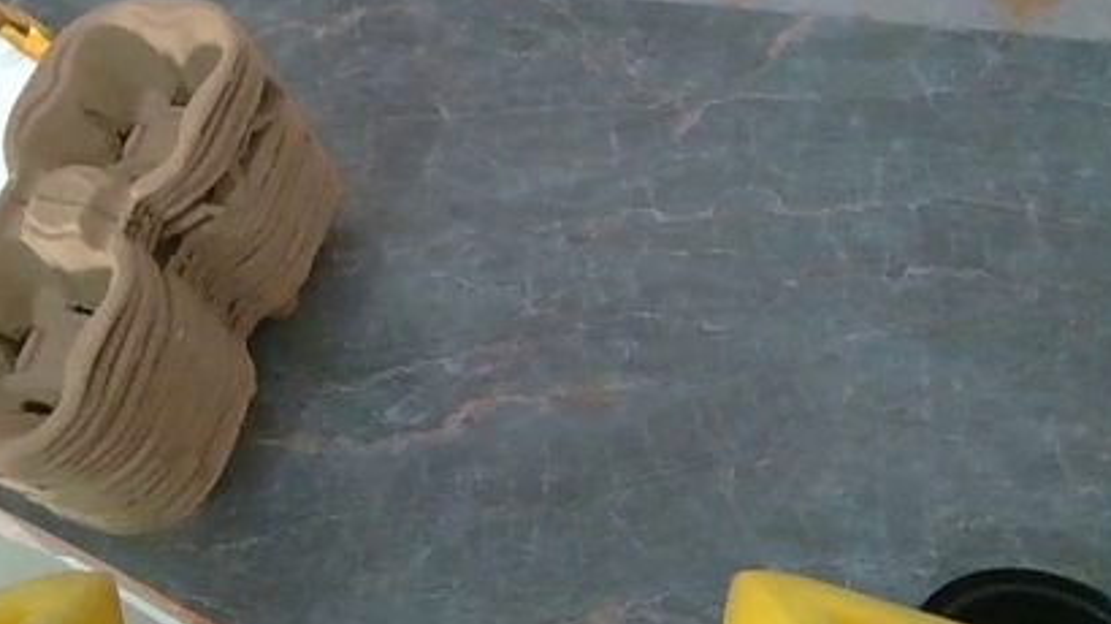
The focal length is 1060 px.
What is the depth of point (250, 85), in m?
0.452
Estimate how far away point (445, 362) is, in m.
0.518
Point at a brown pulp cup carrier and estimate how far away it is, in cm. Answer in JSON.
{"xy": [147, 321], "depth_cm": 41.0}
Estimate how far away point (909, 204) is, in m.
0.498
